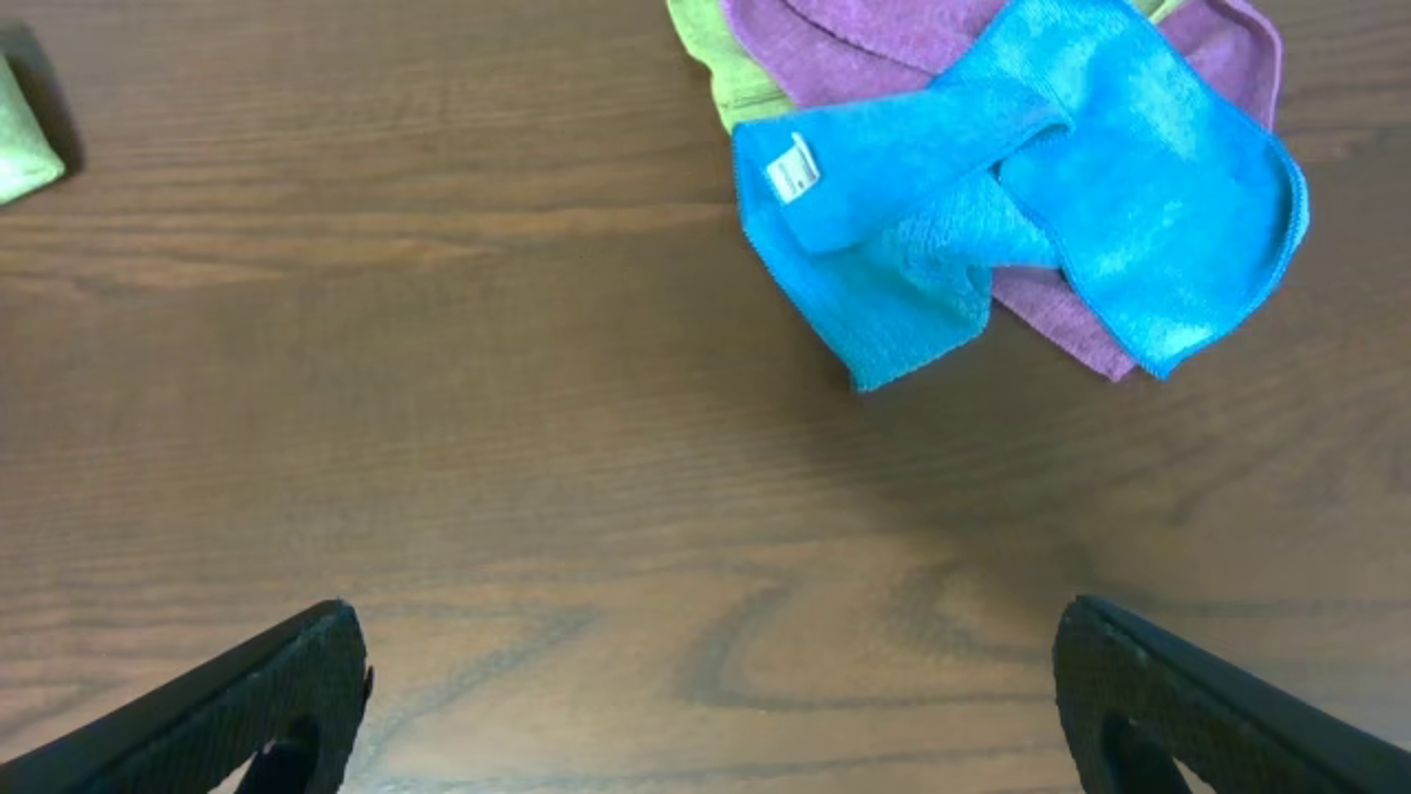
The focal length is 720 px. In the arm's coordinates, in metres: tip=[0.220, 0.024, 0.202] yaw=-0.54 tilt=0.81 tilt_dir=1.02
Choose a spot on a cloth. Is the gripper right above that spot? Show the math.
Cloth: pixel (1070, 157)
Spot straight below the gripper: (694, 672)
Offset right in the picture ≈ 0.185 m
Offset up in the picture ≈ 0.240 m
Picture right, in the arm's axes = (cos(yaw), sin(yaw)) = (cos(-0.54), sin(-0.54)) = (0.858, -0.514)
Picture up, in the arm's axes = (-sin(yaw), cos(yaw)) = (0.514, 0.858)
Move = offset right × picture right + offset up × picture up = 0.185 × (0.858, -0.514) + 0.240 × (0.514, 0.858) = (0.282, 0.111) m
New position = tip + move = (0.220, 0.024) + (0.282, 0.111) = (0.502, 0.135) m
Distance to move = √(0.282² + 0.111²) = 0.303 m
Lined up (within 0.02 m)? 0.303 ≥ 0.02, so no
